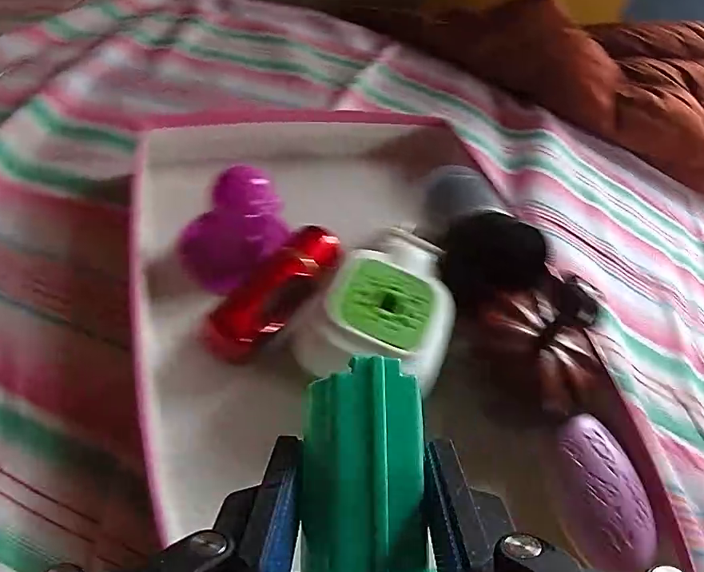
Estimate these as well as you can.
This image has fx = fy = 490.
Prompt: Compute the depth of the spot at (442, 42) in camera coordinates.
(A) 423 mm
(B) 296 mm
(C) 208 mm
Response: (A)

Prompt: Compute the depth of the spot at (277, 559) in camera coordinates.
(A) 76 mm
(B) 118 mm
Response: (A)

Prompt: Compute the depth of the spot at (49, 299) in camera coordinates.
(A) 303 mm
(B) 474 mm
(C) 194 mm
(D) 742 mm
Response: (C)

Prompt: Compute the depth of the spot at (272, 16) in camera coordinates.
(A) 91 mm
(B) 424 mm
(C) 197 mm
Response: (B)

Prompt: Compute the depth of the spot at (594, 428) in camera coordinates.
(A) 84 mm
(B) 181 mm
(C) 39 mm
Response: (B)

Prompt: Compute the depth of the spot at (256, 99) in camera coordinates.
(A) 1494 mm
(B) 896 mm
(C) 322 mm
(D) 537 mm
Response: (C)

